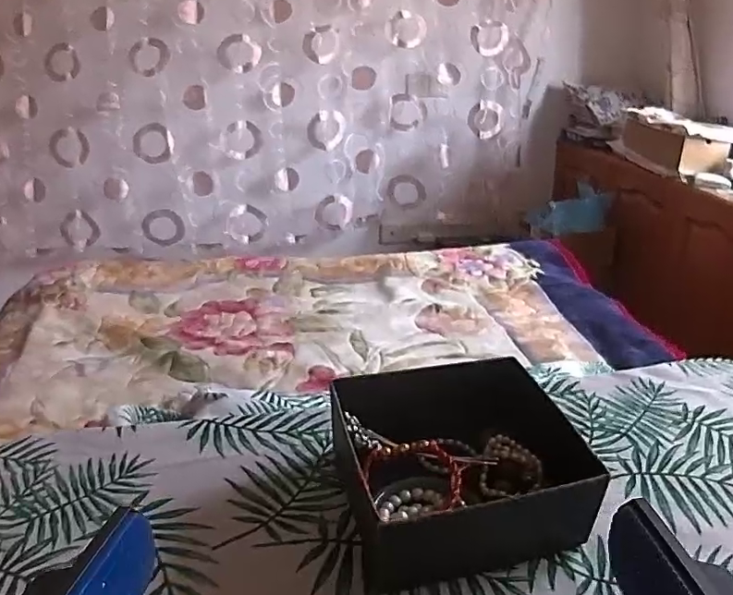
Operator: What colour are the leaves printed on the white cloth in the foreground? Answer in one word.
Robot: Green
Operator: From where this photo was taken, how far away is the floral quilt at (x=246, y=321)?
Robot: approximately 119.4 centimeters
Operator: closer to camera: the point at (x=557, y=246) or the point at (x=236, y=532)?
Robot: the point at (x=236, y=532)
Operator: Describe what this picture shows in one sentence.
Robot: An open black box holding several beaded bracelets sits on a leaf-patterned cloth between two gripper fingers, with a floral bedspread, a patterned sheer curtain and a cluttered wooden cabinet behind it.
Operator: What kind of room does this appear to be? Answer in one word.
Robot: Bedroom
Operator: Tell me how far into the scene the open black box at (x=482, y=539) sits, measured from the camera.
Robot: approximately 26.2 centimeters
